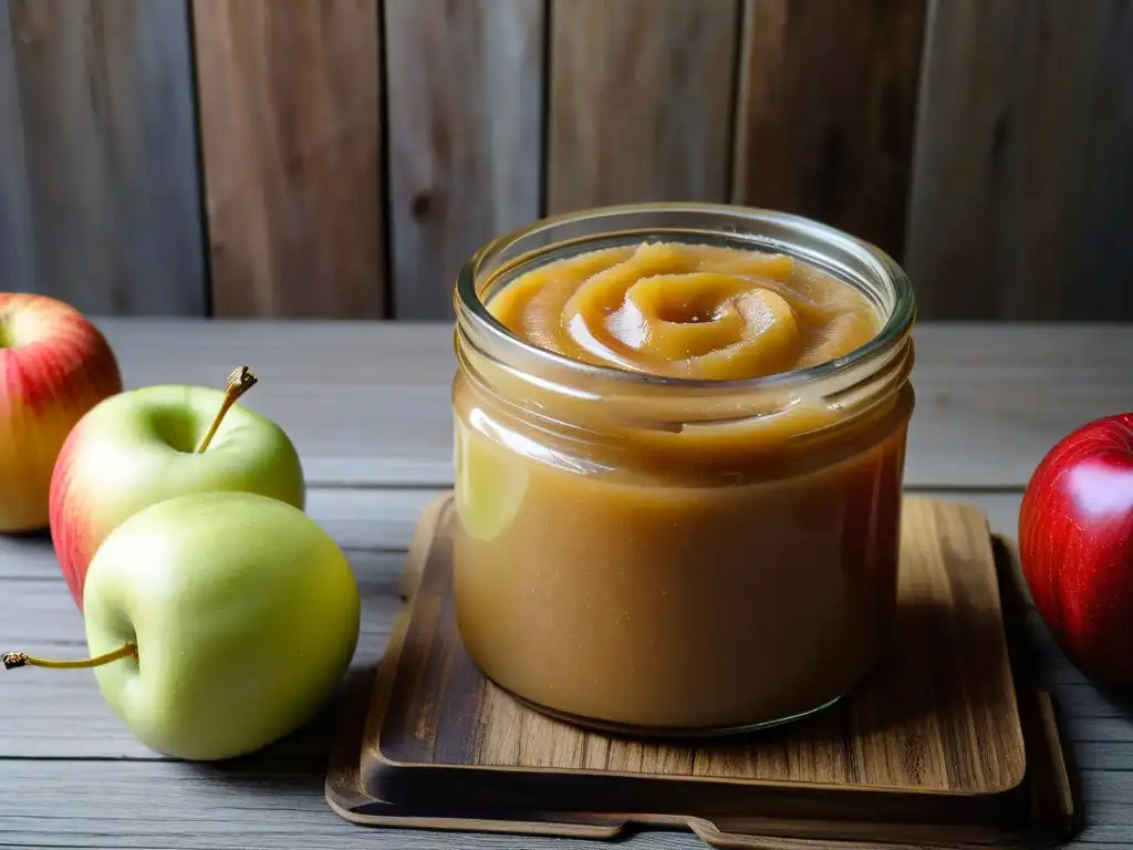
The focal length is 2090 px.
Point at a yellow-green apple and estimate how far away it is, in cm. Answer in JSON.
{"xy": [160, 463], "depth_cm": 52.2}
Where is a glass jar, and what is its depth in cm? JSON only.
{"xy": [678, 499], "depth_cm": 45.4}
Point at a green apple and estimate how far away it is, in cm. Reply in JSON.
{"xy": [221, 621], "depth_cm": 46.6}
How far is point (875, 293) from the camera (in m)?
0.508
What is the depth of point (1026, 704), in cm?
50.4
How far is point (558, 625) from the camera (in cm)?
47.7
